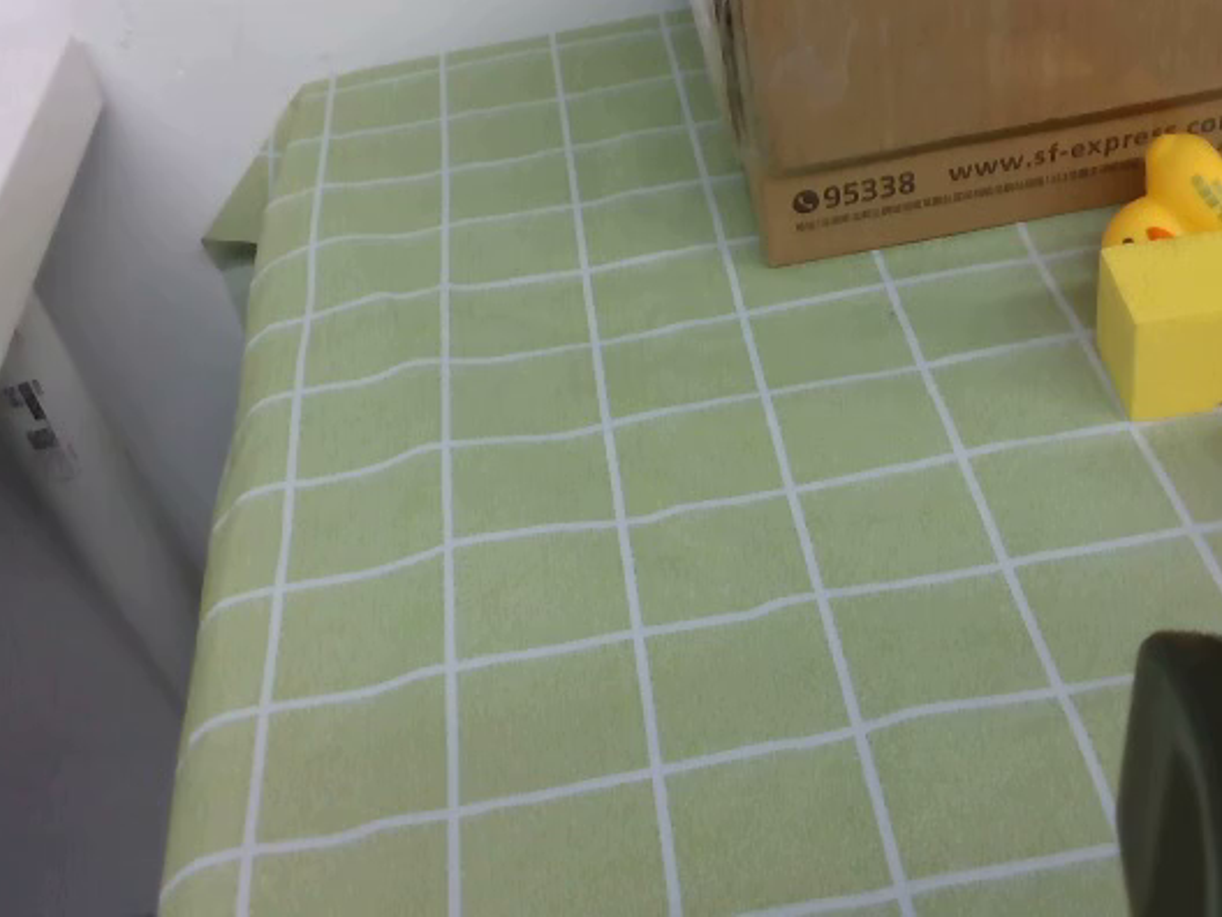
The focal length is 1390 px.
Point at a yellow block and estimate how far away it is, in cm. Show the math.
Pixel: (1181, 304)
Endpoints: (1171, 242), (1197, 412)
Span in the image = sqrt((1197 - 1171)^2 + (412 - 242)^2) = 172 px
Physical span: about 5.0 cm
Distance from the camera = focal length * physical span / span in the image = 1390 * 5.0 / 172 = 40.4 cm
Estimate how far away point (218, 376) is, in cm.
79.3
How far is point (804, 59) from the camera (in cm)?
43.3
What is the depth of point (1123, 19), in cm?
43.8
